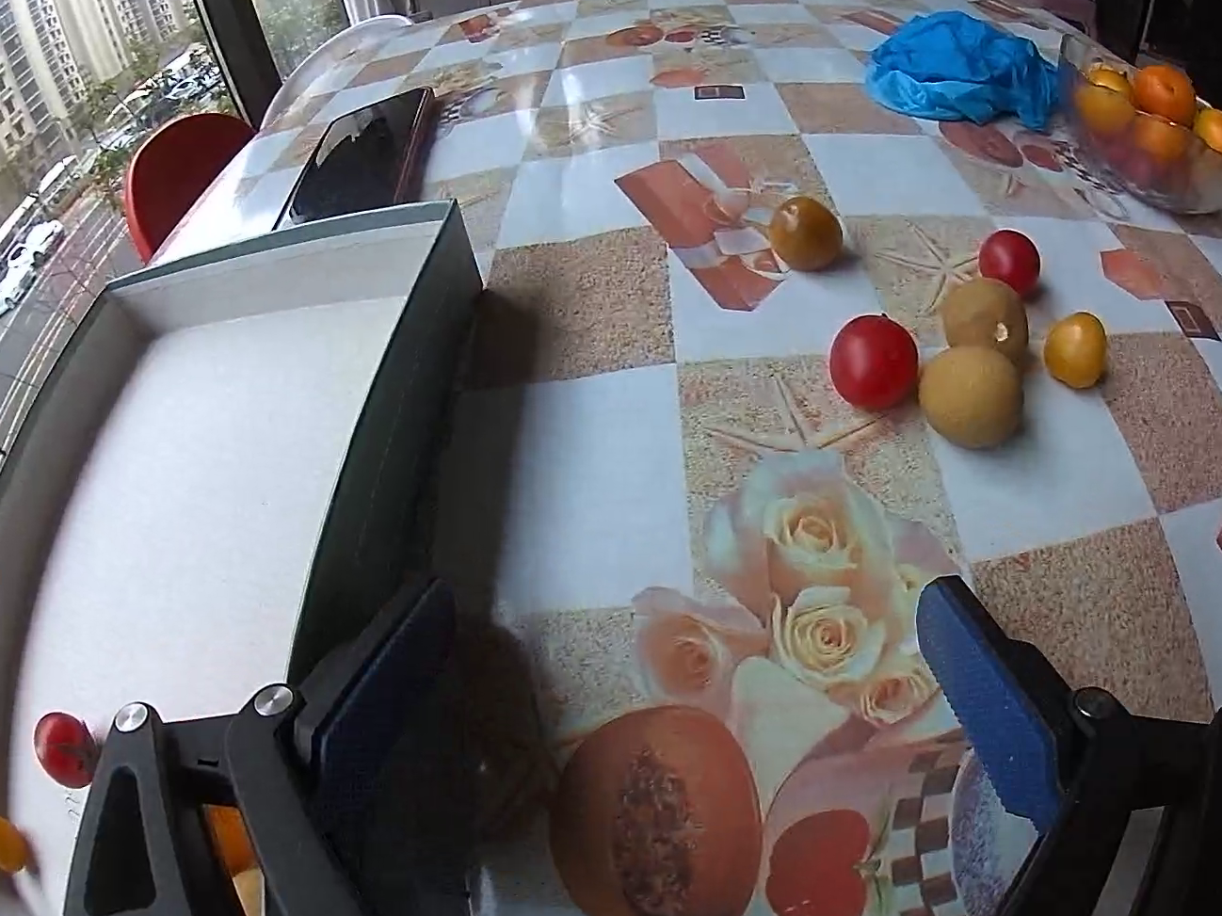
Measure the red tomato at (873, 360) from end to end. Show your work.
True size ≈ 2.4 cm
Opposite edges: (873, 314), (873, 409)
Size in pixels = 409 − 314 = 95 px
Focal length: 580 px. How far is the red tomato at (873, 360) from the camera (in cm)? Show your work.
Distance = focal length × true size ÷ size in pixels = 580 × 2.4 ÷ 95 = 14.7 cm
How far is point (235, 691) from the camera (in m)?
0.101
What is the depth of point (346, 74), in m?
0.375
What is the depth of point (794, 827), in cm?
9.0
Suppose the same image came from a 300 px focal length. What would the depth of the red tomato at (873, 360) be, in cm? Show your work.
Distance = focal length × true size ÷ size in pixels = 300 × 2.4 ÷ 95 = 7.6 cm
